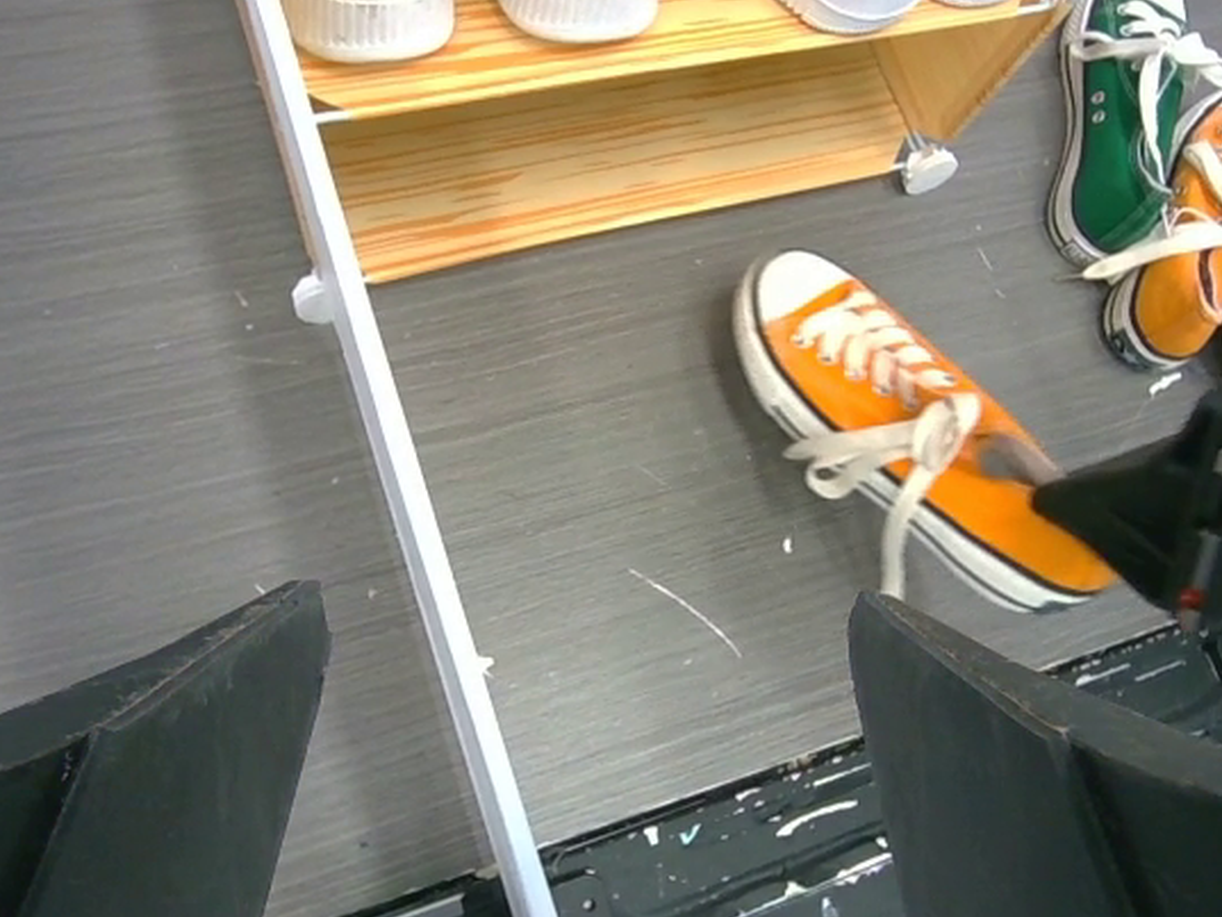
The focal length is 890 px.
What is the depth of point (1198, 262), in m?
0.57
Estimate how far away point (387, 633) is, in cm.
47.0
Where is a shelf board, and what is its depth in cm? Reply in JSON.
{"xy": [570, 162], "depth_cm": 54.7}
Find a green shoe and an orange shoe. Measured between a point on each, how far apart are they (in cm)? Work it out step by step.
Green shoe: pixel (1127, 53), depth: about 60.5 cm
Orange shoe: pixel (888, 424), depth: about 44.8 cm
Offset across the image: about 34.6 cm
Depth offset = 60.5 - 44.8 = 15.7 cm
Distance = sqrt(offset across the image^2 + depth offset^2) = sqrt(34.6^2 + 15.7^2) = 38.0 cm
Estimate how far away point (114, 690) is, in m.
0.09
